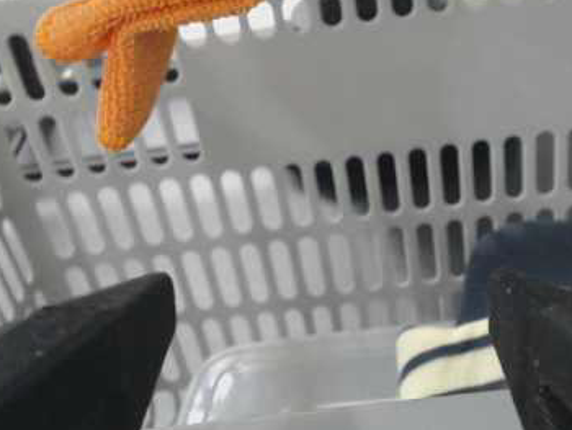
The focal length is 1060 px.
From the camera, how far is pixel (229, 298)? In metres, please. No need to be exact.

0.49 metres

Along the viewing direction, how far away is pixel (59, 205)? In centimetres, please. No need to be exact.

47 centimetres

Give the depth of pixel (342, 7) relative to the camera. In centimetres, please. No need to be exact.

42 centimetres

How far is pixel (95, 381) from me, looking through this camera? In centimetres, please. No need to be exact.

12 centimetres

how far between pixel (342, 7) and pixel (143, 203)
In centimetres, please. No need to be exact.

12 centimetres

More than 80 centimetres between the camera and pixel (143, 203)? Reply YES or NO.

NO

